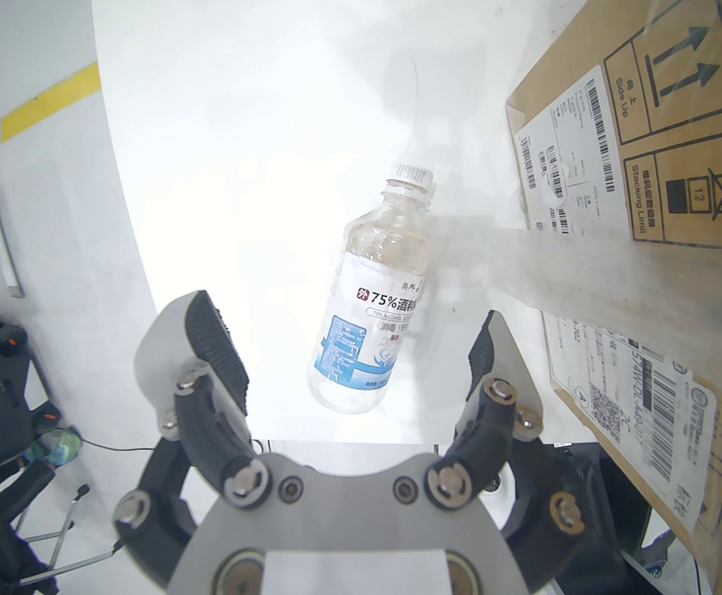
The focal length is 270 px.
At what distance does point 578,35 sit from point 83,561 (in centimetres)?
309.2

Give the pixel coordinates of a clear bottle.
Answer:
(383, 254)

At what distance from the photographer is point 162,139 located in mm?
230

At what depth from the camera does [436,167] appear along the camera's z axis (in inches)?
7.97

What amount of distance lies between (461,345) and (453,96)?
194 millimetres

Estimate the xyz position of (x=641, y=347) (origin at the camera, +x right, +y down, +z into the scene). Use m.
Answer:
(0.130, 0.021, 0.112)

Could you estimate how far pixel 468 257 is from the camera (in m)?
0.22

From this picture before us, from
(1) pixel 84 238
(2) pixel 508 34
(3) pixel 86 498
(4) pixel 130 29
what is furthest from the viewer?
(3) pixel 86 498

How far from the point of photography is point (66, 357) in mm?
1187

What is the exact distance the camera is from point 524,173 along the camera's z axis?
18.9 centimetres

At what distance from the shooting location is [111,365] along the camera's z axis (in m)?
1.15

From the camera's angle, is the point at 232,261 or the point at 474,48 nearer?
the point at 474,48

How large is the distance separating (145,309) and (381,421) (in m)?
1.14

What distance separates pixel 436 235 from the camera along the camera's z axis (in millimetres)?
215

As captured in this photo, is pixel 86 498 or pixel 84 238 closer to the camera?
pixel 84 238

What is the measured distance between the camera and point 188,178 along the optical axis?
0.774 feet

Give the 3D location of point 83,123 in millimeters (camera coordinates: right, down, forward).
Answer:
(-968, -639, 883)

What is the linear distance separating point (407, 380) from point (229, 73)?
303mm
